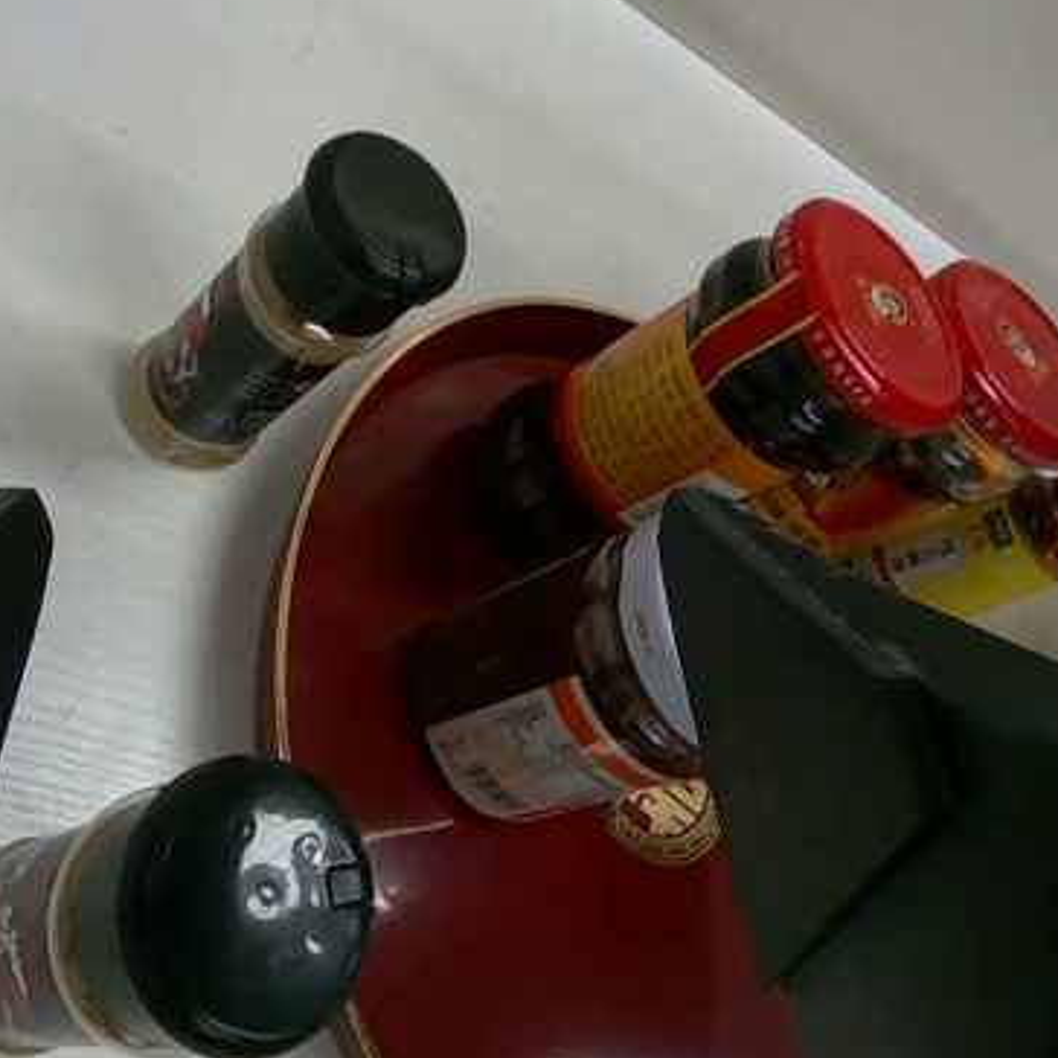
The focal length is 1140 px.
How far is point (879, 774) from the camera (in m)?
0.084
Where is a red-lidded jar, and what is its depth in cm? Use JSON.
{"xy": [803, 358], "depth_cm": 27.0}
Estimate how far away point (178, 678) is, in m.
0.283
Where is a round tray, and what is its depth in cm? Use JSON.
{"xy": [539, 946], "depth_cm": 30.6}
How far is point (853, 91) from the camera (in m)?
0.665
